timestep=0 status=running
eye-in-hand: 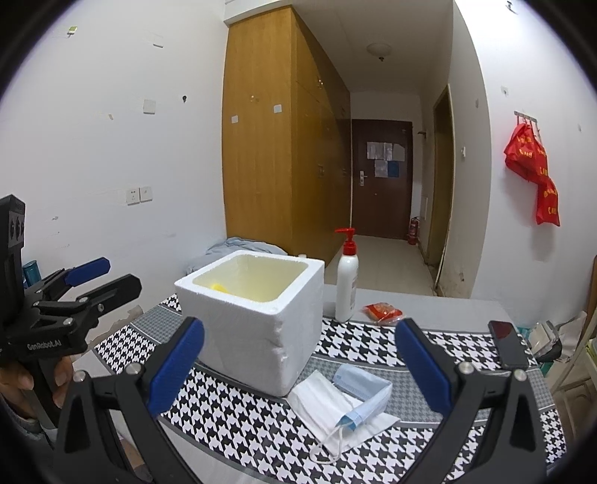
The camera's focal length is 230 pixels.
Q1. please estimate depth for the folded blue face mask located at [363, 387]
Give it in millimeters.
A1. 281 mm

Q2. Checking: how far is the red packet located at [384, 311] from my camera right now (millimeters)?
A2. 464 mm

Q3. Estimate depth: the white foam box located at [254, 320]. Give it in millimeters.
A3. 252 mm

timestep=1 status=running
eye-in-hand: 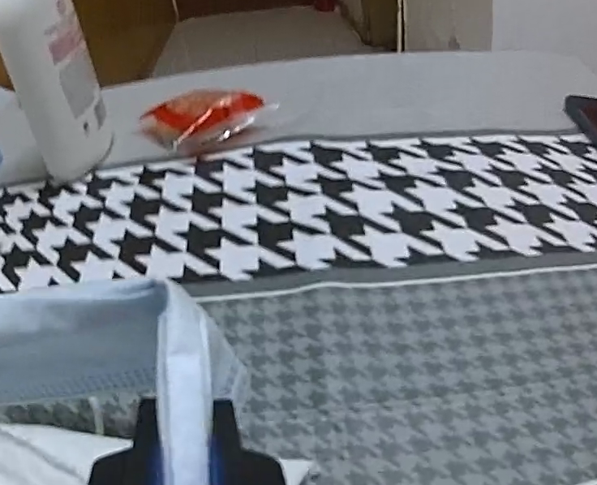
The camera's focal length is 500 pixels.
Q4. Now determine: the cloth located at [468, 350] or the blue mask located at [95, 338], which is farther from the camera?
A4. The cloth

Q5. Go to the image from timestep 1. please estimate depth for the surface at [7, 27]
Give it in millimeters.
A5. 234 mm

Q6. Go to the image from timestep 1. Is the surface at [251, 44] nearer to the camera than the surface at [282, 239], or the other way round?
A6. The surface at [282, 239]

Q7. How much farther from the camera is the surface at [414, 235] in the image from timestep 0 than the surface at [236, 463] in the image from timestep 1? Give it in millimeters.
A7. 3319 mm

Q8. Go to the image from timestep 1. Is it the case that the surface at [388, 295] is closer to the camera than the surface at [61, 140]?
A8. Yes

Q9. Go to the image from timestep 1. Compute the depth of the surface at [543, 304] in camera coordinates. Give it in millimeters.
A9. 204 mm

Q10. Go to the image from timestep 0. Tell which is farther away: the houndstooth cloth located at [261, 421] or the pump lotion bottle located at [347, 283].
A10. The pump lotion bottle

